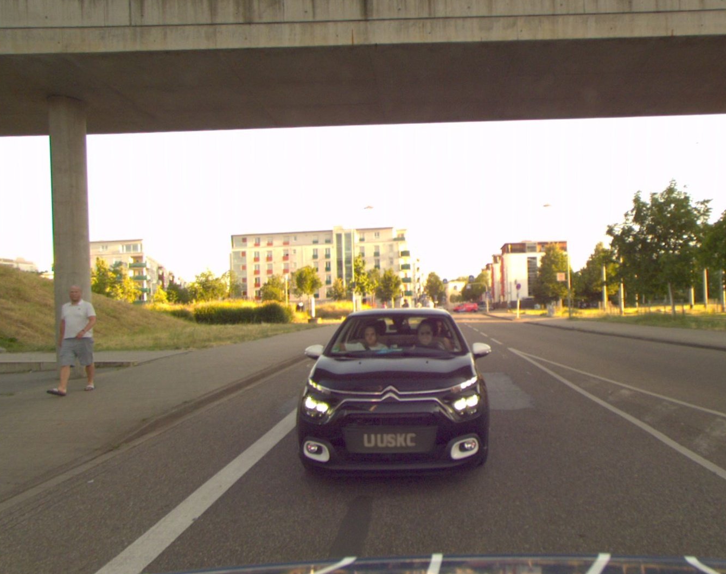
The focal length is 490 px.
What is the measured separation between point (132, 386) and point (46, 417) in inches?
98.0

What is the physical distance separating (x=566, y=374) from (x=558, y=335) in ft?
40.0

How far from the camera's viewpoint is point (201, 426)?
23.5ft

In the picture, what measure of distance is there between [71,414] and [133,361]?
6.52 m

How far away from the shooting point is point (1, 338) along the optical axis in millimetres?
17701

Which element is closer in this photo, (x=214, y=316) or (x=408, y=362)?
(x=408, y=362)

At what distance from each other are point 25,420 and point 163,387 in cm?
245

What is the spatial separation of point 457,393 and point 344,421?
95cm

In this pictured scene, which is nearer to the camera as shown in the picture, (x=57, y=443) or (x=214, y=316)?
(x=57, y=443)

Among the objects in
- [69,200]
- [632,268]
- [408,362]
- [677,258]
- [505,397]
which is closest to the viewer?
[408,362]

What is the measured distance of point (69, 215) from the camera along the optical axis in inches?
422

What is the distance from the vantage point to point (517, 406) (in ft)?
23.9

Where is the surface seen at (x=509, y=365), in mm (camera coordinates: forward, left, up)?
(11673, -3708, -1930)

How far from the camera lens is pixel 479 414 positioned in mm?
3914

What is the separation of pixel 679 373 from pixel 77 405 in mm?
11331

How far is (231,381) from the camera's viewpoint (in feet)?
33.5

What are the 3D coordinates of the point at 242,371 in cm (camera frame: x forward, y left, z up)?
(1165, 257, -192)

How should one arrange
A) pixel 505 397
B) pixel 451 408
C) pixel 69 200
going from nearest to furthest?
pixel 451 408 → pixel 505 397 → pixel 69 200

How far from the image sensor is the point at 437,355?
580 cm

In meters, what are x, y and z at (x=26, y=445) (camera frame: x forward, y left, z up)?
(6.33, 3.78, -1.85)

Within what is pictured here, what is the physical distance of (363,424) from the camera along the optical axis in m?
3.80

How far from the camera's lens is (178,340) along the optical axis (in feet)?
66.6

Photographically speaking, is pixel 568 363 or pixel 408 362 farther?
pixel 568 363
